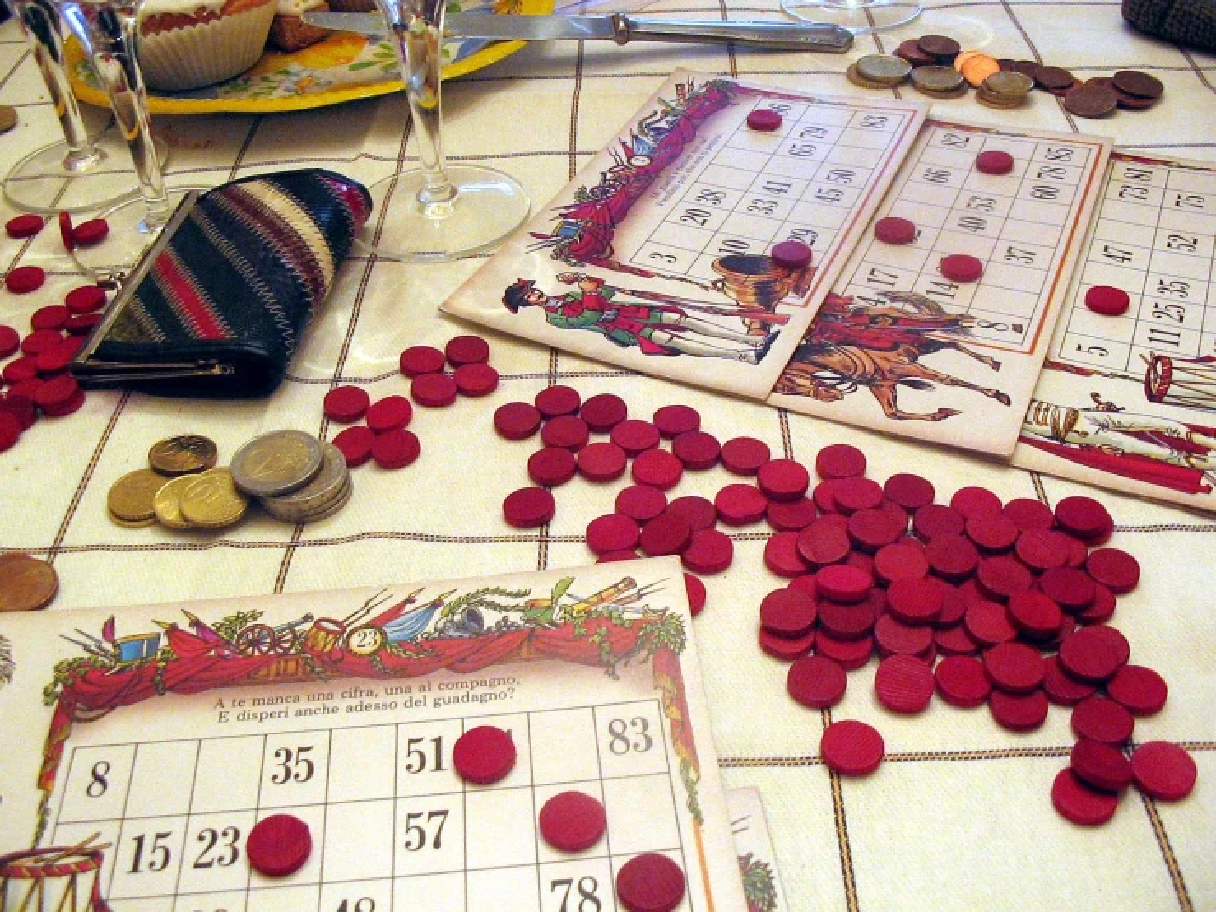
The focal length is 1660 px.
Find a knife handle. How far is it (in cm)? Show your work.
Position in the image: (736, 33)
Edge pixels: (612, 27), (851, 38)
Apparent size = √((851 - 612)² + (38 - 27)²) = 239 px
Actual size ≈ 9.5 cm
Depth = focal length · actual size / apparent size = 1660 · 9.5 / 239 = 66.0 cm
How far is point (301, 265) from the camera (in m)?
0.513
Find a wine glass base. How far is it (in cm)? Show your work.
Position in the image: (446, 221)
Edge pixels: (356, 237), (530, 201)
Apparent size = √((530 - 356)² + (237 - 201)²) = 178 px
Actual size ≈ 6.1 cm
Depth = focal length · actual size / apparent size = 1660 · 6.1 / 178 = 56.9 cm
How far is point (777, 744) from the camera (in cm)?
41.3
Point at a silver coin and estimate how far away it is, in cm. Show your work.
Position in the image: (277, 463)
Edge pixels: (232, 476), (321, 450)
Apparent size = √((321 - 232)² + (476 - 450)²) = 93 px
Actual size ≈ 2.6 cm
Depth = focal length · actual size / apparent size = 1660 · 2.6 / 93 = 46.4 cm
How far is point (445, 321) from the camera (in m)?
0.529
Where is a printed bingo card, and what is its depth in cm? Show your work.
Position in the image: (698, 231)
Edge pixels: (504, 330), (925, 112)
Apparent size = √((925 - 504)² + (330 - 112)²) = 474 px
Actual size ≈ 15.8 cm
Depth = focal length · actual size / apparent size = 1660 · 15.8 / 474 = 55.3 cm
